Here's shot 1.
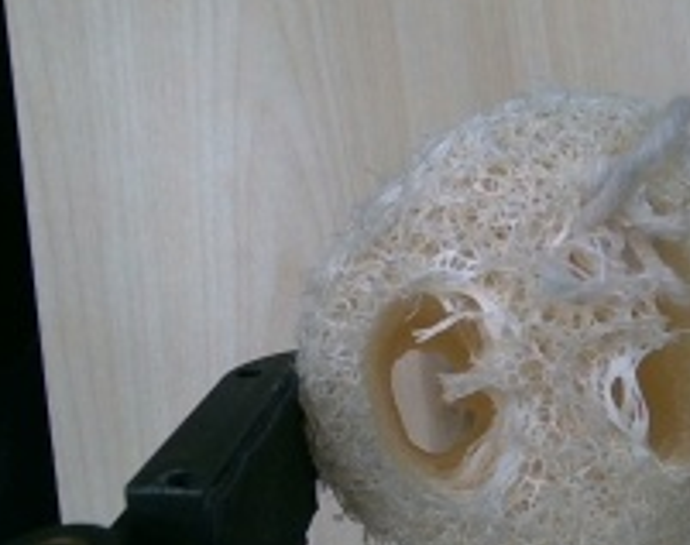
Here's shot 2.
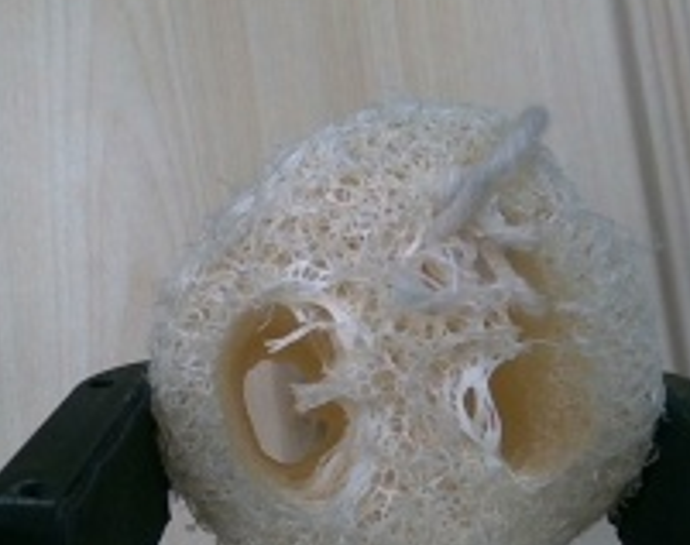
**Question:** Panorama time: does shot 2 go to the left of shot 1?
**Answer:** no

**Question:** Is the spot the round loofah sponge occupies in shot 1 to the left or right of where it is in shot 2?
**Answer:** right

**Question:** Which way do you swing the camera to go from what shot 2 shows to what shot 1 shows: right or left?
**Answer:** left

